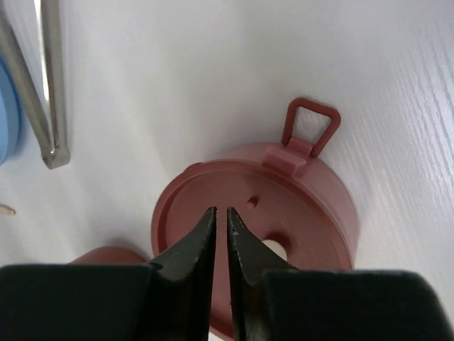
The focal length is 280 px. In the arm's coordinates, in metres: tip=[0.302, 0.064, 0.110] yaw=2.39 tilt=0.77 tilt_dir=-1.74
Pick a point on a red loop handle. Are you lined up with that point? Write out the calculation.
Red loop handle: at (301, 102)
Spot straight below the gripper: (245, 192)
Offset right in the image ≈ 0.019 m
Offset up in the image ≈ 0.056 m
Image right, in the arm's axes = (cos(yaw), sin(yaw)) = (cos(2.39), sin(2.39)) = (-0.731, 0.683)
Image up, in the arm's axes = (-sin(yaw), cos(yaw)) = (-0.683, -0.731)
Move = offset right · image right + offset up · image up = 0.019 · (-0.731, 0.683) + 0.056 · (-0.683, -0.731) = (-0.052, -0.028) m
Goal = tip + move = (0.302, 0.064) + (-0.052, -0.028) = (0.250, 0.036) m
Distance to move = √((-0.052)² + (-0.028)²) = 0.059 m
Lined up (within 0.02 m)? 0.059 ≥ 0.02, so no
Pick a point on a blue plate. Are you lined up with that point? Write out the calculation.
Blue plate: at (10, 106)
Spot straight below the gripper: (245, 192)
Offset right in the image ≈ -0.345 m
Offset up in the image ≈ 0.047 m
Image right, in the arm's axes = (cos(yaw), sin(yaw)) = (cos(2.39), sin(2.39)) = (-0.731, 0.683)
Image up, in the arm's axes = (-sin(yaw), cos(yaw)) = (-0.683, -0.731)
Move = offset right · image right + offset up · image up = -0.345 · (-0.731, 0.683) + 0.047 · (-0.683, -0.731) = (0.220, -0.270) m
Goal = tip + move = (0.302, 0.064) + (0.220, -0.270) = (0.522, -0.206) m
Distance to move = √(0.220² + (-0.270)²) = 0.348 m
Lined up (within 0.02 m)? 0.348 ≥ 0.02, so no
